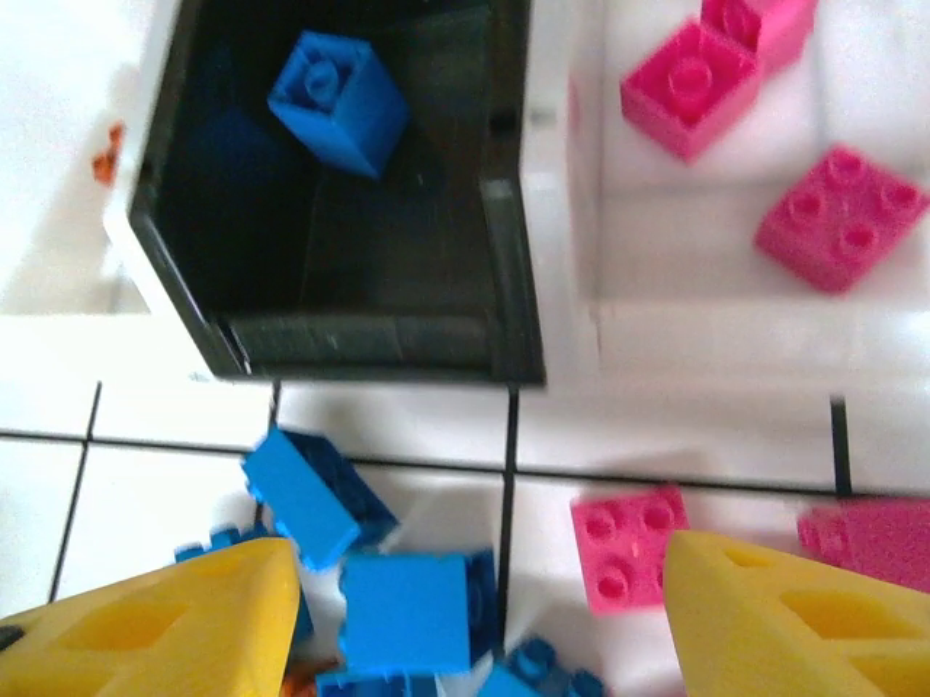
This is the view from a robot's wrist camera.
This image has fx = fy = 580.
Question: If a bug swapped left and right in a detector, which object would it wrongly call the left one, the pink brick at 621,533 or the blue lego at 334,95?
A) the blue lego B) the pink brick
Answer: B) the pink brick

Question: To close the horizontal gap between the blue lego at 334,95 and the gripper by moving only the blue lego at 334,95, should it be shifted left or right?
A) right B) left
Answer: A) right

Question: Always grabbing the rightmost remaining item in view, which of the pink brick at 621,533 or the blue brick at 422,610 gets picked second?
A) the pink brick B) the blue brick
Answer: B) the blue brick

